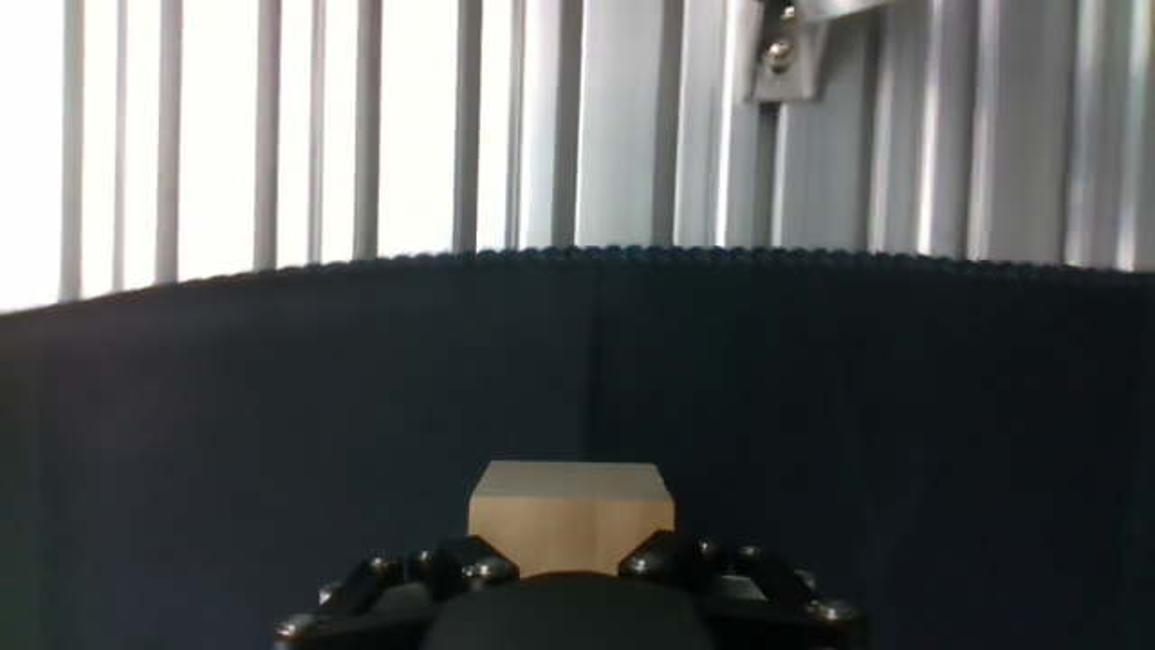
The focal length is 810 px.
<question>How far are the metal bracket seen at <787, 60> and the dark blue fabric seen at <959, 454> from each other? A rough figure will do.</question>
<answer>About 17 centimetres</answer>
